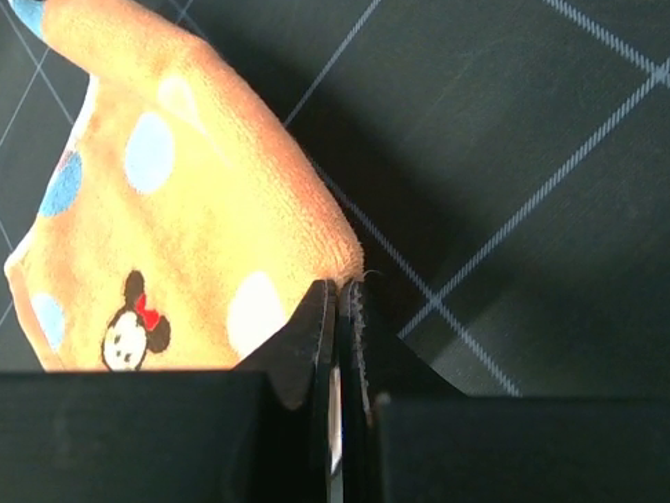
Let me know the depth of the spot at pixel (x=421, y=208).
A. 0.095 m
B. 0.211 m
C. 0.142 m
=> B
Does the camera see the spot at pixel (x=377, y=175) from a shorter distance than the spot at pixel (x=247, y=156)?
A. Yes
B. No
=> B
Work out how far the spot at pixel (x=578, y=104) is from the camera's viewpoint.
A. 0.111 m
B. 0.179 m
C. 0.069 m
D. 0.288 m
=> B
